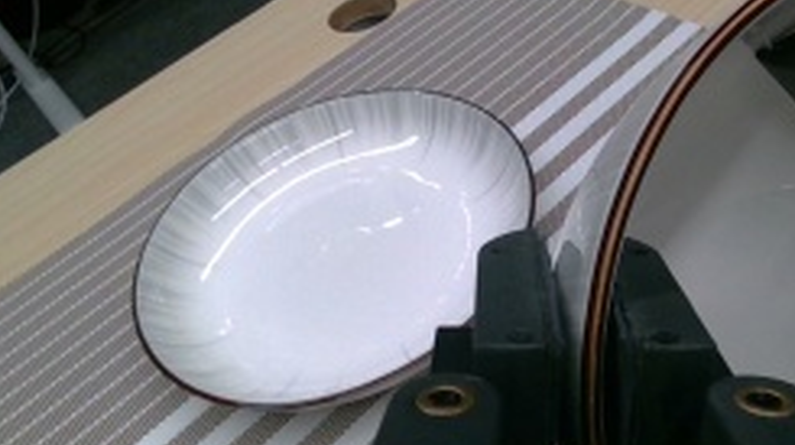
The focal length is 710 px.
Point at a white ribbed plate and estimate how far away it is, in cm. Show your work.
Location: (335, 264)
Edges: (179, 382), (484, 110)
Span in the image = √((484 − 179)² + (382 − 110)²) = 409 px
Physical span ≈ 17.9 cm
Distance = focal length × physical span / span in the image = 710 × 17.9 / 409 = 31.1 cm
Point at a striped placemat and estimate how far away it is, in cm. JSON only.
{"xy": [8, 417], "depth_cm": 31.4}
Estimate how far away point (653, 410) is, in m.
0.074
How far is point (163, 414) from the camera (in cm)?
29.9
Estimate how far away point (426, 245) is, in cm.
32.4
